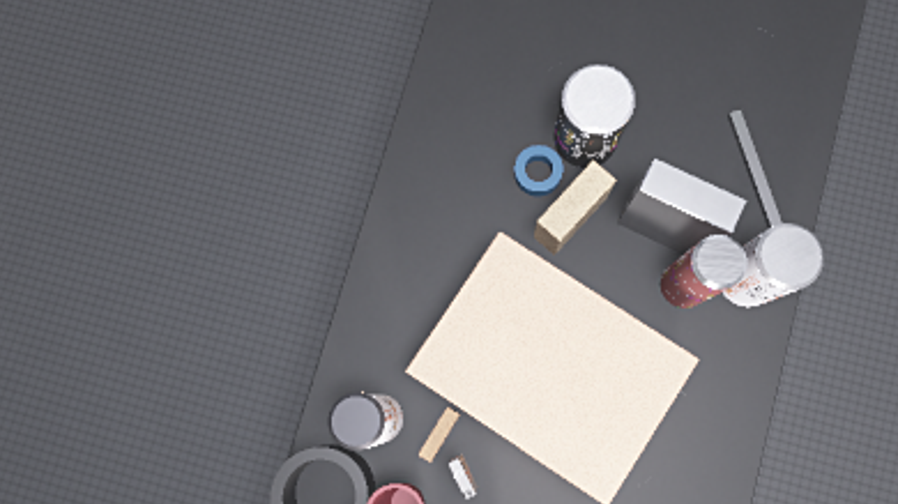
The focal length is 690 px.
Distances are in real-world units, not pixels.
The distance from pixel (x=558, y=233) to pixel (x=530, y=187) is 9 cm.
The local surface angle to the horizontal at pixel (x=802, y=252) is 0°.
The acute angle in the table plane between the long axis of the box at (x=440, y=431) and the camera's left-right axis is 58°.
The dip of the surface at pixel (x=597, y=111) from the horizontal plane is 0°.
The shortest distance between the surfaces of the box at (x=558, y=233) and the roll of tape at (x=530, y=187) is 2 cm.
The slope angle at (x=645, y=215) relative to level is 90°.
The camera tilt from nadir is 13°.
